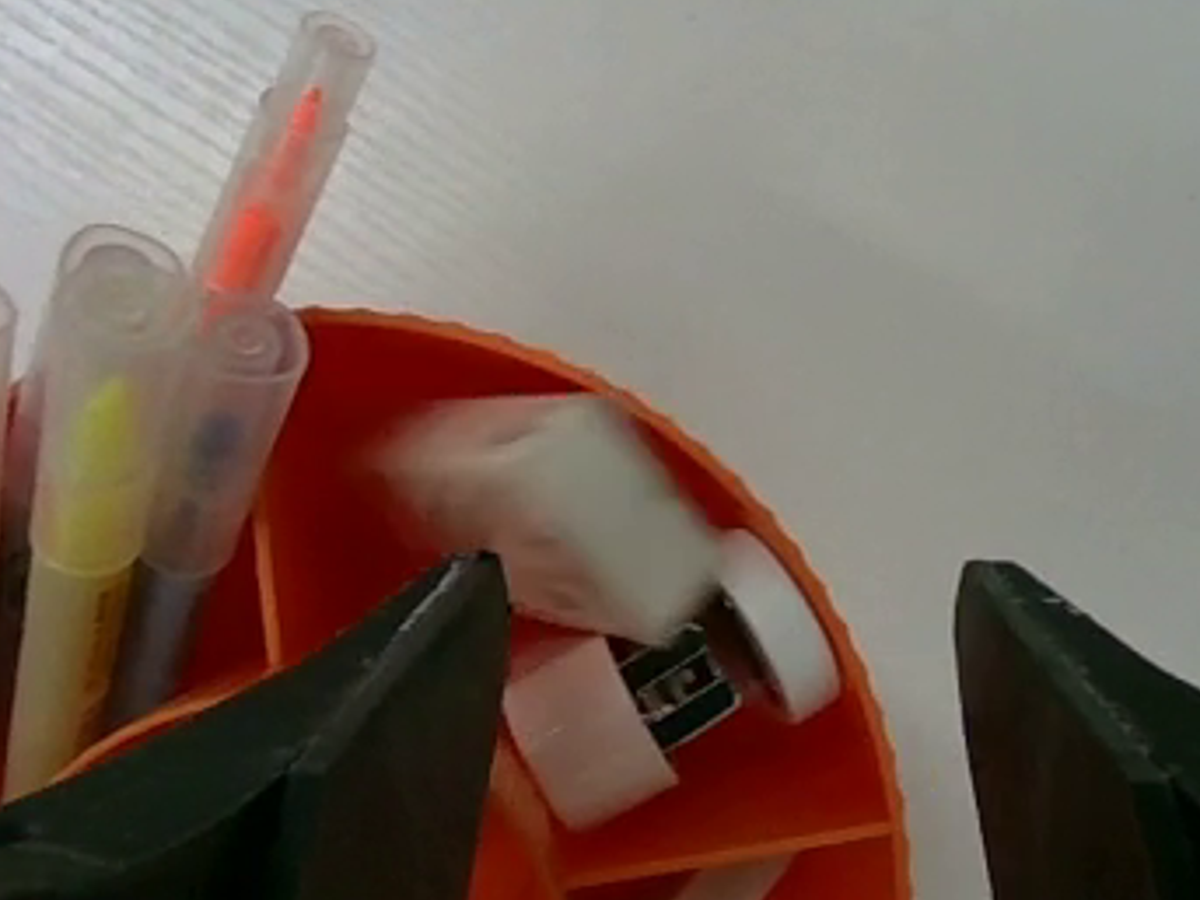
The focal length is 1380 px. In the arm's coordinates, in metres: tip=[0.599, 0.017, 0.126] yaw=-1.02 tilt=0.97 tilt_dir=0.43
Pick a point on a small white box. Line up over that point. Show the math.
Small white box: at (551, 485)
Spot straight below the gripper: (692, 579)
Gap right in the picture ≈ -0.018 m
Gap up in the picture ≈ 0.011 m
Picture right, in the arm's axes = (cos(yaw), sin(yaw)) = (cos(-1.02), sin(-1.02)) = (0.523, -0.852)
Picture up, in the arm's axes = (-sin(yaw), cos(yaw)) = (0.852, 0.523)
Move = gap right · picture right + gap up · picture up = -0.018 · (0.523, -0.852) + 0.011 · (0.852, 0.523) = (0.000, 0.021) m
Goal = tip + move = (0.599, 0.017) + (0.000, 0.021) = (0.599, 0.038) m
Distance to move = √(0.000² + 0.021²) = 0.021 m
Lined up already (within 0.02 m)? 0.021 ≥ 0.02, so no
